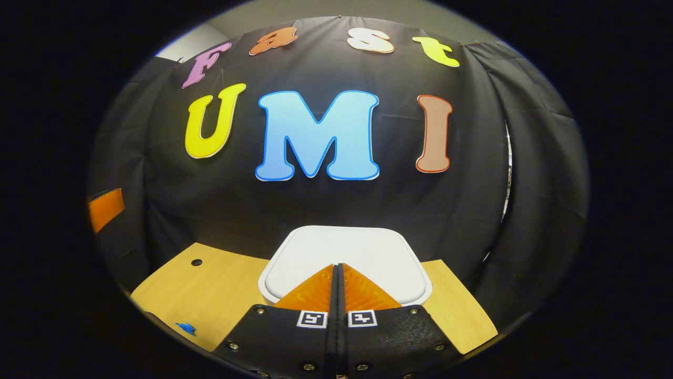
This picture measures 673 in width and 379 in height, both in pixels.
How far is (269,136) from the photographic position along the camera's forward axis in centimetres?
40.9

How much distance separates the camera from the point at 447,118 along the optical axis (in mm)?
419

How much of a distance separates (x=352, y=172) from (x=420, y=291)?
359 mm

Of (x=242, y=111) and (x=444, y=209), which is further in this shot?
(x=444, y=209)

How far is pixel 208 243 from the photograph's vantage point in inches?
20.74

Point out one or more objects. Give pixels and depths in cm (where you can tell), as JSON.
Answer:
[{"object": "wooden desktop", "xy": [221, 287], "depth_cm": 34.1}, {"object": "white garbage bin", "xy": [344, 252]}]

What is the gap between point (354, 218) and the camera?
0.493 metres

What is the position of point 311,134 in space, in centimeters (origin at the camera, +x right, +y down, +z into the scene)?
(-6.9, -17.8, 40.9)

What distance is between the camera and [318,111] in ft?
1.320

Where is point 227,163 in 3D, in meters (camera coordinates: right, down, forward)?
(-0.341, -0.108, 0.430)

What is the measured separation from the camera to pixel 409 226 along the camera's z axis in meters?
0.528

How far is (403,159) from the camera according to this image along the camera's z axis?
453 millimetres

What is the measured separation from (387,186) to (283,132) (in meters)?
0.337

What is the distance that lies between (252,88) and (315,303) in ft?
1.990

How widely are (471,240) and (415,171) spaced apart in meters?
0.418

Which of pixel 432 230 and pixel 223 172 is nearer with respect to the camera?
pixel 223 172

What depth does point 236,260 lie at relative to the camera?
0.494 m
